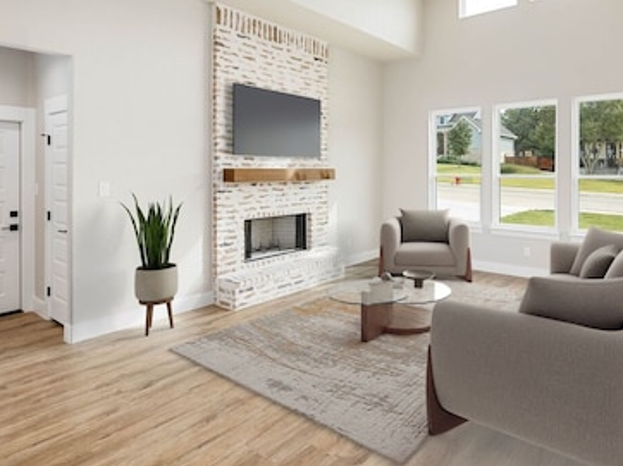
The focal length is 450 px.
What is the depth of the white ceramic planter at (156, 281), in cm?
370.7
